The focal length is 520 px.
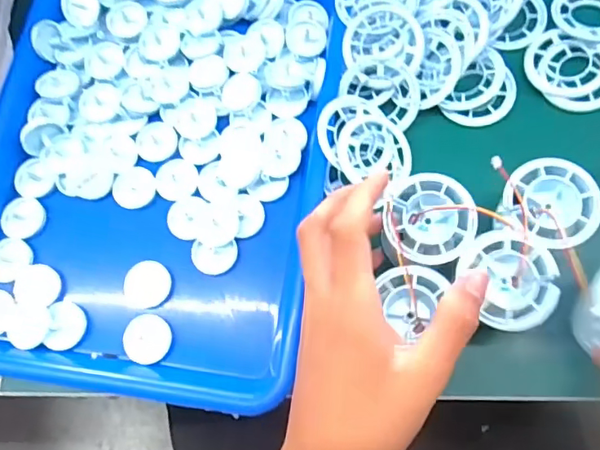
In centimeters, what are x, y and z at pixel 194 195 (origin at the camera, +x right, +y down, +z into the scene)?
(-7.5, -2.1, 38.1)

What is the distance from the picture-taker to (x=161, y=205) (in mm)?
384

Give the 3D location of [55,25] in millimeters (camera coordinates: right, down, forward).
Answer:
(-190, -155, 423)

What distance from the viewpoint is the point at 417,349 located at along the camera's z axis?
0.251 metres

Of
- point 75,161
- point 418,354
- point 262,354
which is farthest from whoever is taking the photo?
point 75,161

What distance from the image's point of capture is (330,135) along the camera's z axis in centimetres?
35.9

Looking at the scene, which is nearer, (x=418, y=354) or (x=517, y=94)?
(x=418, y=354)

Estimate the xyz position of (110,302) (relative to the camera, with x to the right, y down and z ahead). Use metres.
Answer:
(-0.131, 0.054, 0.371)

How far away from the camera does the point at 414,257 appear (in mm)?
302

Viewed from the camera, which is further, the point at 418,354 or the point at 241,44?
the point at 241,44

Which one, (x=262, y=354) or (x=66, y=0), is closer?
(x=262, y=354)

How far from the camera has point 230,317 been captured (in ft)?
1.194

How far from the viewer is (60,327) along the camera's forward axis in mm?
369

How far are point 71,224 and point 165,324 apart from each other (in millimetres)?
105

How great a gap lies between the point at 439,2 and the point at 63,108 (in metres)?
0.294

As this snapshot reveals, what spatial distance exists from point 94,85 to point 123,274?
6.12 inches

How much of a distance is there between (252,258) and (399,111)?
150mm

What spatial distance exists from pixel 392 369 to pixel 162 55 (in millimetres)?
299

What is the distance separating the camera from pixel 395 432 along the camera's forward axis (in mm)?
247

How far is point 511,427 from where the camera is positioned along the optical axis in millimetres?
478

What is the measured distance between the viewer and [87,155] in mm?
399

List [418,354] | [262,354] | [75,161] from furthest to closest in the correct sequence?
[75,161], [262,354], [418,354]

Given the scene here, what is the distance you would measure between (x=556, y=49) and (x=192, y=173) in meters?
0.283
